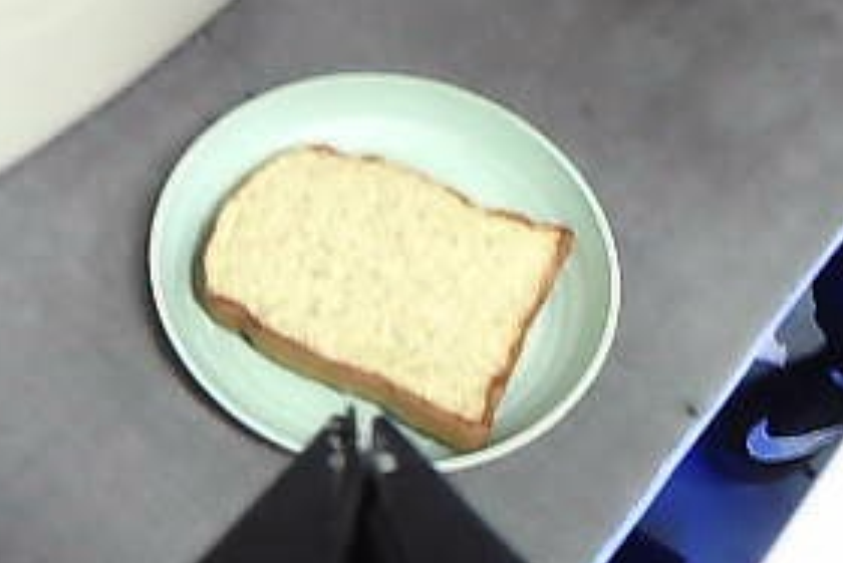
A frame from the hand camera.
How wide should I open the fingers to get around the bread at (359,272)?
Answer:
roughly 140 millimeters
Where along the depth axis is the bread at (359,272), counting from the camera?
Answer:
roughly 583 millimeters
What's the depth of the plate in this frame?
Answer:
roughly 642 millimeters
